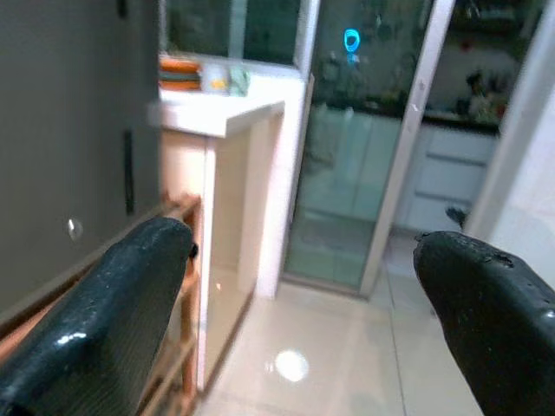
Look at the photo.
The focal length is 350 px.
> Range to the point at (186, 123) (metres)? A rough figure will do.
0.64 metres
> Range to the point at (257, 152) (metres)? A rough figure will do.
0.96 metres
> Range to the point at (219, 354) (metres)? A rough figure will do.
1.02 metres
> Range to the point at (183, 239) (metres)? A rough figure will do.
0.10 metres
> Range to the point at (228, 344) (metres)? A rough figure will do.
1.13 metres
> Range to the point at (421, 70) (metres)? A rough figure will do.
1.10 metres
